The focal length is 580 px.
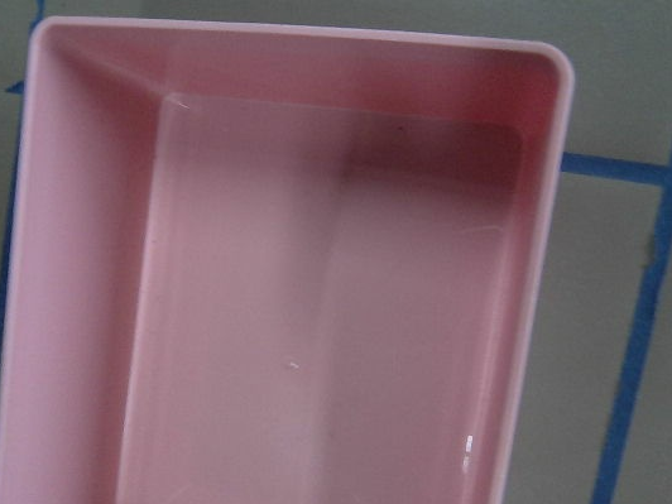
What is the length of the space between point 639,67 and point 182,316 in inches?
11.56

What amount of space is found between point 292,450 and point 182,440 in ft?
0.246

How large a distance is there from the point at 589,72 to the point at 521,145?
0.049 m

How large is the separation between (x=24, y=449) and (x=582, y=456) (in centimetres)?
29.7

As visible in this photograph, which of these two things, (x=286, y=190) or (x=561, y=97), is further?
(x=286, y=190)

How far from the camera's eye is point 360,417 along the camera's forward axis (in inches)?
13.47

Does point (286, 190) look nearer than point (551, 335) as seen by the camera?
No

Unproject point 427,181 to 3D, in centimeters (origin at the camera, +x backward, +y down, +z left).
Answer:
(-33.1, -3.9, -5.1)

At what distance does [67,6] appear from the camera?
15.39 inches

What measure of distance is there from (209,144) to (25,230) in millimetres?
123

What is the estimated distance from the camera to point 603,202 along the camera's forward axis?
0.310 metres

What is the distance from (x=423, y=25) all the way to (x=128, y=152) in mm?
187

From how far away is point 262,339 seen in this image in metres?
0.357

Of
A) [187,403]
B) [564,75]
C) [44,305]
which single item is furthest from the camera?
[187,403]

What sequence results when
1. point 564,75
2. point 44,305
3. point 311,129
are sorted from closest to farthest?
1. point 564,75
2. point 44,305
3. point 311,129

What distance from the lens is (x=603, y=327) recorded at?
31.1 cm

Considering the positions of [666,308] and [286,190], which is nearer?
[666,308]

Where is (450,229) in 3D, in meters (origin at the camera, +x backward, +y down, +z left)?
(-0.328, -0.013, -0.063)

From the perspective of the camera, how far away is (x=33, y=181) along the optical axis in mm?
286

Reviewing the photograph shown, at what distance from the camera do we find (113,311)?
1.168ft

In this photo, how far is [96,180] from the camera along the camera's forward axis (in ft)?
1.079

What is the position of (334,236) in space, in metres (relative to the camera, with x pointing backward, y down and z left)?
(-0.345, -0.009, 0.001)

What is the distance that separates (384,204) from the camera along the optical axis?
33.7cm
